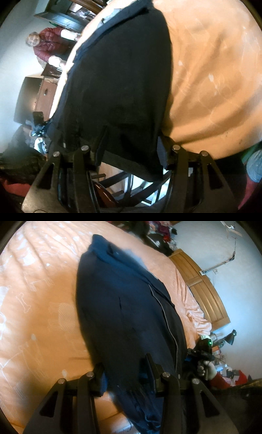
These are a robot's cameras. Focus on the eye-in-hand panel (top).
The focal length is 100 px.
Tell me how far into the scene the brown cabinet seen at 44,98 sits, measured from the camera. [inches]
43.6 in

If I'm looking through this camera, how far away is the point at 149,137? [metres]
0.111 m

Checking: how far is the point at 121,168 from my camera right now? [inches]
4.9 in

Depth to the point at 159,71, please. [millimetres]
112 mm

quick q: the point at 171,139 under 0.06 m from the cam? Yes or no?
no

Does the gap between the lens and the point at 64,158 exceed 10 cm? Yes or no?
no

